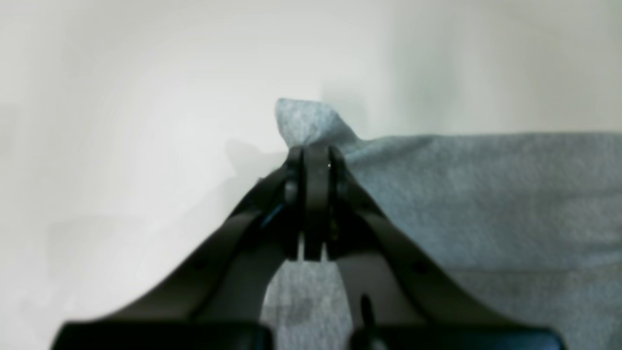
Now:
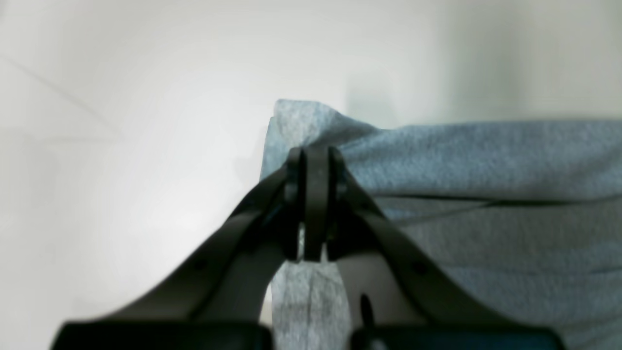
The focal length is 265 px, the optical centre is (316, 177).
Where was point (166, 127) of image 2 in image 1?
[103, 239]
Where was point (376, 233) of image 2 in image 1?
on the gripper
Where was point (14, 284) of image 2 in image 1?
out of view
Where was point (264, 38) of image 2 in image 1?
[241, 139]
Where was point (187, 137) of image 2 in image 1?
[130, 254]
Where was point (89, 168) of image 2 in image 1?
out of view
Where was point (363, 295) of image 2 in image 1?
on the gripper
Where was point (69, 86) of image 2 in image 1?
out of view
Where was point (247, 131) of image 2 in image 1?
hidden
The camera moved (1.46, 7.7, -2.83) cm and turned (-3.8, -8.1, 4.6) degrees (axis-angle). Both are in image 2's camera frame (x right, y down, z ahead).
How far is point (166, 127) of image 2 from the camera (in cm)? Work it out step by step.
In image 1: (103, 239)
Lens distortion: small
Corrected for the turn = (103, 239) rotated by (3.8, 8.1, -4.6) degrees = (165, 230)
Disparity in y = 230 − 127 = 103 px
Pixels from centre = 230 − 177 = 53 px
Depth = (focal length × move down − pixels from centre × move ahead) / disparity = (265 × 7.7 − 53 × (-2.83)) / 103 = (2040.5 − (-149.99)) / 103 = 2190.49 / 103 = 21.3 cm
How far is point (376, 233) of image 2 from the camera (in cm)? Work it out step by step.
In image 1: it moves with the camera, so can't triangulate
Depth by eye ≈ 7.3 cm
